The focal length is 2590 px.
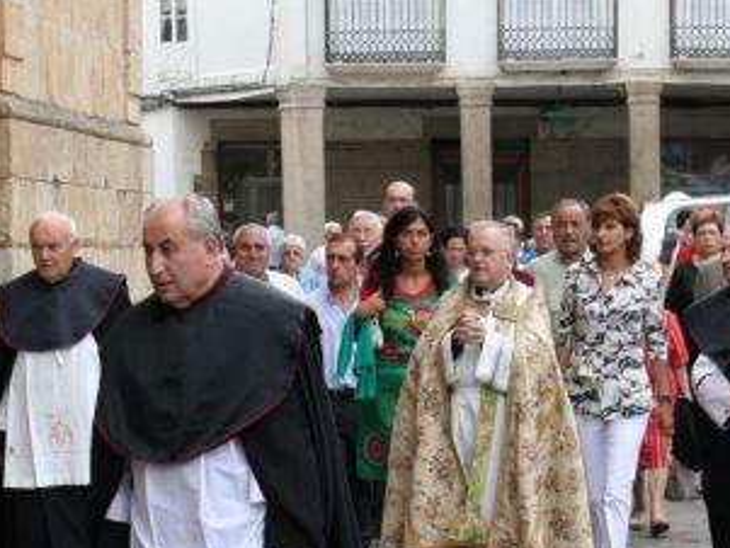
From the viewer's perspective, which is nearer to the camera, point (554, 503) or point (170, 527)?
point (170, 527)

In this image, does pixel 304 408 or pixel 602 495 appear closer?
pixel 304 408

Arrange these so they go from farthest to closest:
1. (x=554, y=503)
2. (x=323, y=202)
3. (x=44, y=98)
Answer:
(x=323, y=202)
(x=44, y=98)
(x=554, y=503)

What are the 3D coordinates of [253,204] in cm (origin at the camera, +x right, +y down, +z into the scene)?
(-185, -115, 4296)

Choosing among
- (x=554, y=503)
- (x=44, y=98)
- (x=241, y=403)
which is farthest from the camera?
(x=44, y=98)

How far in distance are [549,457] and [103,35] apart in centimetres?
520

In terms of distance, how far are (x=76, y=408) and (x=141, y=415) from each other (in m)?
4.58

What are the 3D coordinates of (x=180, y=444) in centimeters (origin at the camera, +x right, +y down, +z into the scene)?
(-47, 43, 651)

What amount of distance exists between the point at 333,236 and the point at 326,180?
28.0m

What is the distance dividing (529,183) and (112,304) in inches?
1245

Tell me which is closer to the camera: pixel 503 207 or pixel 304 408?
pixel 304 408

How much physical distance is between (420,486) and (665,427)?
13.9 feet

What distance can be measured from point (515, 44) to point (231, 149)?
563cm

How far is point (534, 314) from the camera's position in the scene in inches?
428

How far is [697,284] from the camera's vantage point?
1519 cm

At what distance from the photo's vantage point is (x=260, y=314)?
6646mm

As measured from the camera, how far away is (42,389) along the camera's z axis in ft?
36.5

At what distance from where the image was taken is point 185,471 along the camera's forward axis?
6.55 m

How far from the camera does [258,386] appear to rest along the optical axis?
21.5 feet

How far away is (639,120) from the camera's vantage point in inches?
1568

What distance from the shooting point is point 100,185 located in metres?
14.5

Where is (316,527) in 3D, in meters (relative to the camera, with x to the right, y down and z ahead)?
(-0.12, 0.65, 6.58)

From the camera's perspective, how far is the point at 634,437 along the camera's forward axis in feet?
38.9
